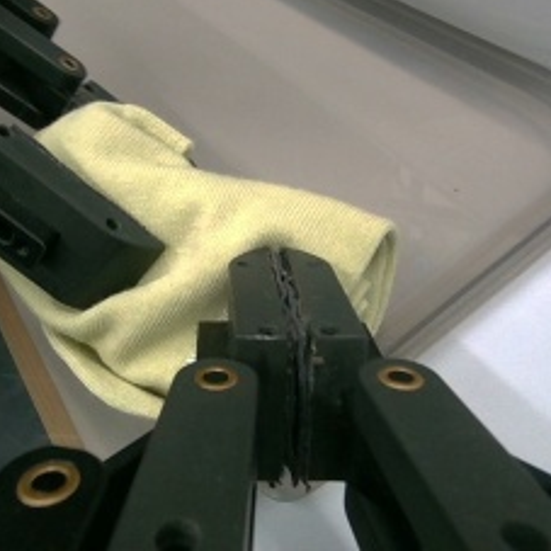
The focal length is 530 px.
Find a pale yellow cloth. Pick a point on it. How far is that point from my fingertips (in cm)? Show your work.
Where the fingertips would meet: at (270, 290), depth ≈ 11.2 cm
Pale yellow cloth: at (217, 217), depth ≈ 9.2 cm
Forward = object depth − fingertip depth = 9.2 − 11.2 = -2.0 cm
Right of the fingertips ≈ -1.1 cm
Down from the fingertips ≈ -1.4 cm
Distance = √(forward² + right² + down²) = √((-2.0)² + (-1.1)² + (-1.4)²) = 2.7 cm
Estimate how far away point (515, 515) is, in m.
0.045
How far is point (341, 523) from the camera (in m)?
0.106
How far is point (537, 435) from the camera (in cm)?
10.9
